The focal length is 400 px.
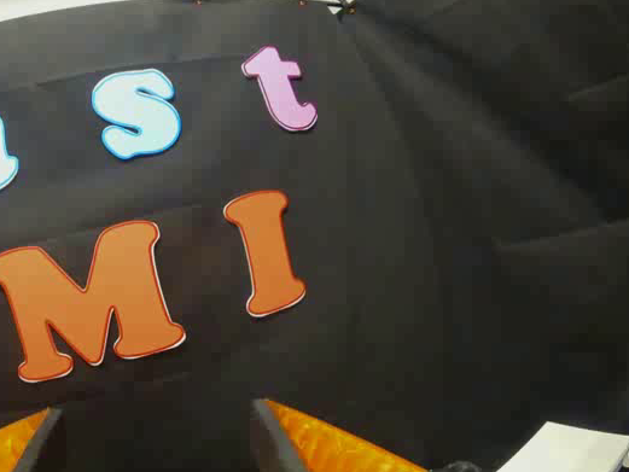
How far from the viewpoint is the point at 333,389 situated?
0.996 metres

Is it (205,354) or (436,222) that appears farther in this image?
(436,222)

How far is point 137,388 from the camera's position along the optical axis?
2.404 feet

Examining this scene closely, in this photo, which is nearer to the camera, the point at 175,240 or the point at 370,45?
the point at 175,240

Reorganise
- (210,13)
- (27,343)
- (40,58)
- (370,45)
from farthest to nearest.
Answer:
(370,45)
(210,13)
(40,58)
(27,343)

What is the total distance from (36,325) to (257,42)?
1.114m

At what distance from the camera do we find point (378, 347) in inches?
42.74

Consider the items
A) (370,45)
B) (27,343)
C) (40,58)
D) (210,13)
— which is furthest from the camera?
(370,45)

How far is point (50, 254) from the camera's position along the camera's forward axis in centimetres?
68.3

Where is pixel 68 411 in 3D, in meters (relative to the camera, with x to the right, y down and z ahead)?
(-0.488, 0.441, 0.645)

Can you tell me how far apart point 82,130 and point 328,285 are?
755mm

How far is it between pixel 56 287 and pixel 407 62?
1402mm

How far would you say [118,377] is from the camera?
716 mm

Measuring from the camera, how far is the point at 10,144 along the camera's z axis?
2.243ft

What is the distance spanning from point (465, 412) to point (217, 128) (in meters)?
1.265

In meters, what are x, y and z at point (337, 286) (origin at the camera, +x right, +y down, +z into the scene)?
(0.065, 0.149, 1.043)

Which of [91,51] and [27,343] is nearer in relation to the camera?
[27,343]

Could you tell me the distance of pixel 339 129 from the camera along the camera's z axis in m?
1.176

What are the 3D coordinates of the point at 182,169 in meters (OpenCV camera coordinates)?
(-0.301, -0.182, 0.882)

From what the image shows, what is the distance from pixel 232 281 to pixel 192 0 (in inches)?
40.48

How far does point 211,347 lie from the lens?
2.749 ft

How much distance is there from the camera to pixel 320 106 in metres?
1.163

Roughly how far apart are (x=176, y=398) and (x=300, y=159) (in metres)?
0.758
